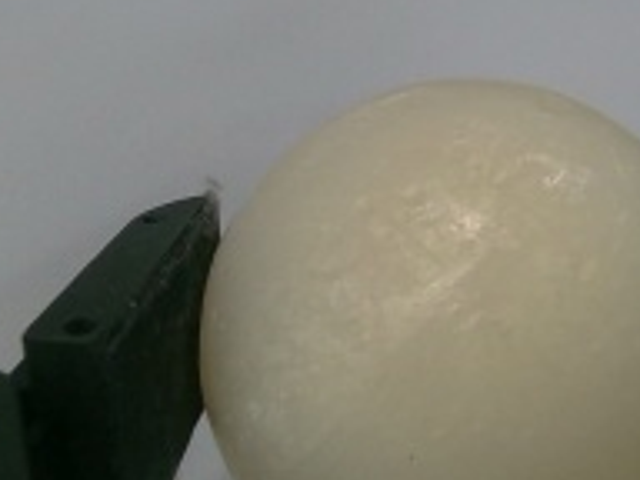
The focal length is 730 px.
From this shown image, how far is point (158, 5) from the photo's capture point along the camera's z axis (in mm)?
210

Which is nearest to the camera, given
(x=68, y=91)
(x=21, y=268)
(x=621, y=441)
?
(x=621, y=441)

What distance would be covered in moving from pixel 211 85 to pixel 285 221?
0.122m

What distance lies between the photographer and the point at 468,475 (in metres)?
0.071

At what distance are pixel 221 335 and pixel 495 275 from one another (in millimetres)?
32

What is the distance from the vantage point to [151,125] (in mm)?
193

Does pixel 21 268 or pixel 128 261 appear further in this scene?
pixel 21 268

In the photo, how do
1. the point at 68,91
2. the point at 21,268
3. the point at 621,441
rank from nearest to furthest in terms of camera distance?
the point at 621,441 < the point at 21,268 < the point at 68,91

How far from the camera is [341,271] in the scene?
0.256 feet

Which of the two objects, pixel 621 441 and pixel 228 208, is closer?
pixel 621 441

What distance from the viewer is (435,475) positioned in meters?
0.072

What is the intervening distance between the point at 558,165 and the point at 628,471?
0.033 meters

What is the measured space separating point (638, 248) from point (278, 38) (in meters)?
0.146

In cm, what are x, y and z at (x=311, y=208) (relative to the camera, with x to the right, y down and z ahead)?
(-0.1, -0.4, 8.3)

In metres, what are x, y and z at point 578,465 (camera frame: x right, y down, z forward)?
(0.026, 0.022, 0.071)

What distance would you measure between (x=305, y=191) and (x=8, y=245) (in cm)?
12.2

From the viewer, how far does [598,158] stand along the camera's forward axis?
8.0 centimetres

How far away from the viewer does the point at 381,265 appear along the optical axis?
0.077 meters

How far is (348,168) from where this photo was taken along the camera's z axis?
0.083m

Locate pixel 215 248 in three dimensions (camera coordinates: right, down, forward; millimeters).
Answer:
(-13, 1, 95)

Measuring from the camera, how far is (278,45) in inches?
7.91

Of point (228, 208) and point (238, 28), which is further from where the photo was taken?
point (238, 28)

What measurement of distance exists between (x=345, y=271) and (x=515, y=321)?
0.73 inches
